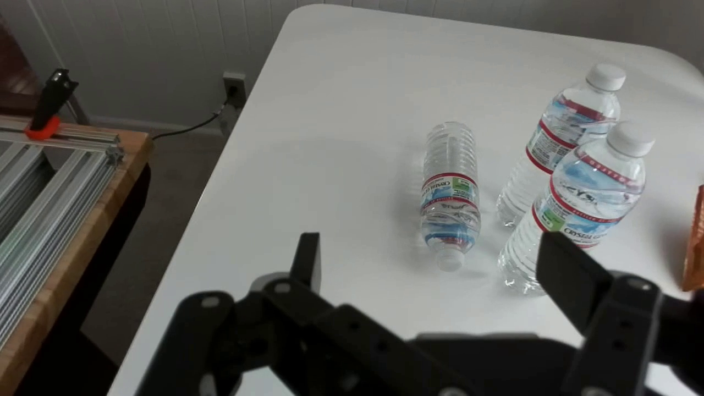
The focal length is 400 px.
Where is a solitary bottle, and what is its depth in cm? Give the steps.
Pixel: (451, 221)
Endpoints: (422, 196), (478, 196)
Apparent size = 478 - 422 = 56 px
Actual size ≈ 5.7 cm
Depth = focal length × actual size / apparent size = 400 × 5.7 / 56 = 40.7 cm
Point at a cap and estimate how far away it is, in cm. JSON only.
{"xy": [607, 75], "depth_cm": 34.2}
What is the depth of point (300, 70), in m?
0.647
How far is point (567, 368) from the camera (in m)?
0.085
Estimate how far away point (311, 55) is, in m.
0.679
